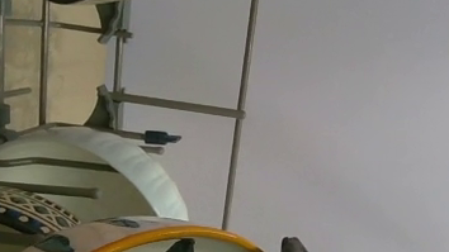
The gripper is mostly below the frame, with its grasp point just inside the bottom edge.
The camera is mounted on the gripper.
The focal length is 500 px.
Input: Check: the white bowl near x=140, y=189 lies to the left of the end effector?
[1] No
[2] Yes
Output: [2] Yes
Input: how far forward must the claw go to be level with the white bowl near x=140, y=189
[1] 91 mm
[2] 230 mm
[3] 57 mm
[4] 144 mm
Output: [3] 57 mm
